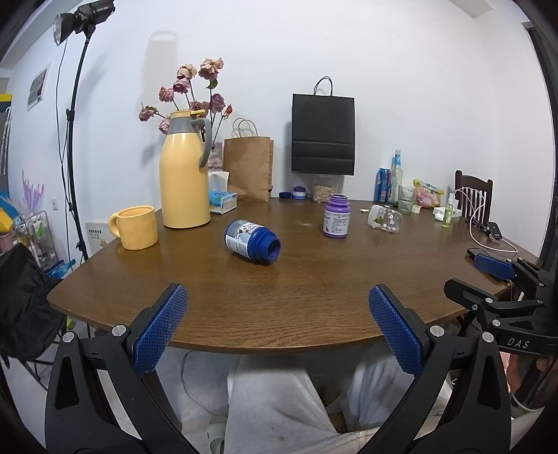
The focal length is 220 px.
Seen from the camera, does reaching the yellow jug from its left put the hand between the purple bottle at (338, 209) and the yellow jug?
No

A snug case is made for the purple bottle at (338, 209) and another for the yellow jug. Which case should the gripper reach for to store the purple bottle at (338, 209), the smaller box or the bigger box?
The smaller box

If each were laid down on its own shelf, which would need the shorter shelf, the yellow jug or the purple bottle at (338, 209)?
The purple bottle

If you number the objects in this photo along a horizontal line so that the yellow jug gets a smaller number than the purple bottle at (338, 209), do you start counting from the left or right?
Left

